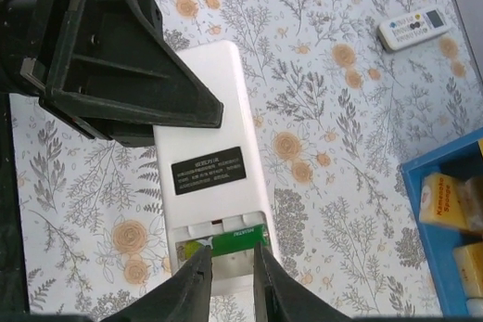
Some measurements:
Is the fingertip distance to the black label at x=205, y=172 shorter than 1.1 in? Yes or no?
no
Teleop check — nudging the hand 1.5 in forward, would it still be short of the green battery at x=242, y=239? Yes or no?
no
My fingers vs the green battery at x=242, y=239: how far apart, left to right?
right 0.2 in
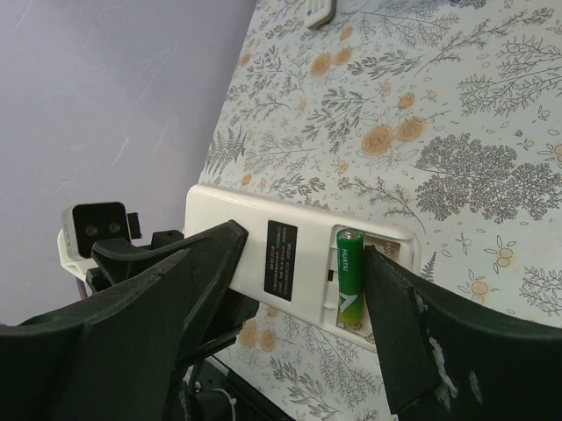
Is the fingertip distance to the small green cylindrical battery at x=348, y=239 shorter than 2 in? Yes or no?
yes
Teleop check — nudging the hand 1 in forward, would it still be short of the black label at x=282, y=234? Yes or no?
no
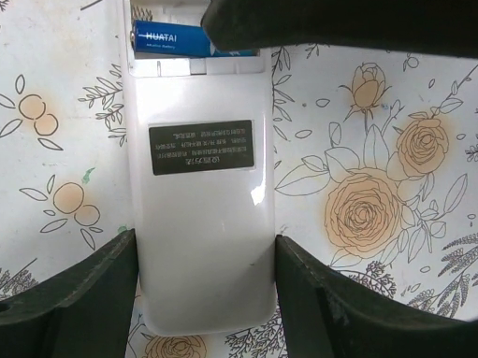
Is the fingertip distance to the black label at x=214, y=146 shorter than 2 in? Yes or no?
yes
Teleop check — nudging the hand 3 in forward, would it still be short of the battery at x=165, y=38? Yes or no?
no
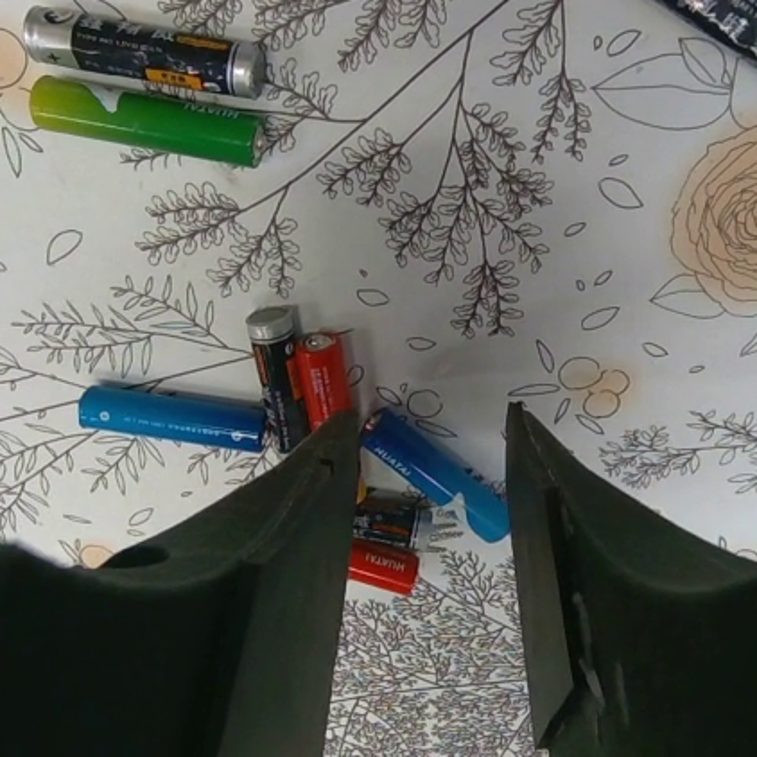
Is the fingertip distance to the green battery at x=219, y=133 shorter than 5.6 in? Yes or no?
yes
